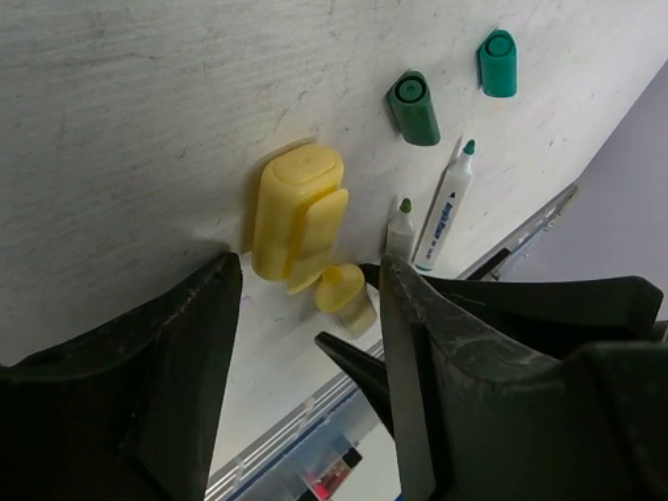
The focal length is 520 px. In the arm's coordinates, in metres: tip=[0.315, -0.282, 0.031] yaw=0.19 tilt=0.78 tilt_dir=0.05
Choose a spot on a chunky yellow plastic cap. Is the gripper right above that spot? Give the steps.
Chunky yellow plastic cap: pixel (296, 209)
Spot straight below the gripper: (307, 265)
Offset right in the image ≈ 0.001 m
Offset up in the image ≈ 0.025 m
Image right, in the arm's axes = (cos(yaw), sin(yaw)) = (cos(0.19), sin(0.19)) = (0.982, 0.189)
Image up, in the arm's axes = (-sin(yaw), cos(yaw)) = (-0.189, 0.982)
Move = offset right × image right + offset up × image up = 0.001 × (0.982, 0.189) + 0.025 × (-0.189, 0.982) = (-0.004, 0.025) m
New position = tip + move = (0.315, -0.282) + (-0.004, 0.025) = (0.311, -0.257) m
Distance to move = √((-0.004)² + 0.025²) = 0.025 m
Lined up (within 0.02 m)? 0.025 ≥ 0.02, so no
